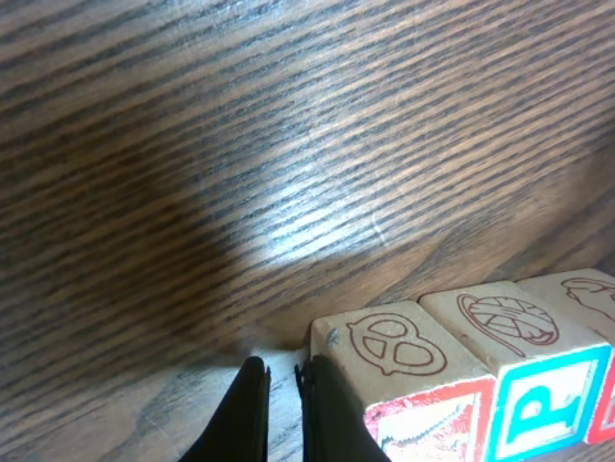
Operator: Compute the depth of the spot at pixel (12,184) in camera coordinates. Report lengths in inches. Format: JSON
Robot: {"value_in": 2.8}
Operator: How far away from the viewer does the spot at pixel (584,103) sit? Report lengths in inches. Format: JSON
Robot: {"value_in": 4.2}
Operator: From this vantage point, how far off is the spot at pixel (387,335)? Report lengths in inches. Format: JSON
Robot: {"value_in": 3.8}
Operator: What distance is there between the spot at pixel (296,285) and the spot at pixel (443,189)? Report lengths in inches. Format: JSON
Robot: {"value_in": 1.7}
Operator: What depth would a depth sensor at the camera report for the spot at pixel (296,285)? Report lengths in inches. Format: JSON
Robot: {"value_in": 3.9}
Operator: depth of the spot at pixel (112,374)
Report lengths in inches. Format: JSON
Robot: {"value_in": 3.6}
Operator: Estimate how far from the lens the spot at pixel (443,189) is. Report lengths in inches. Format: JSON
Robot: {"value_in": 4.0}
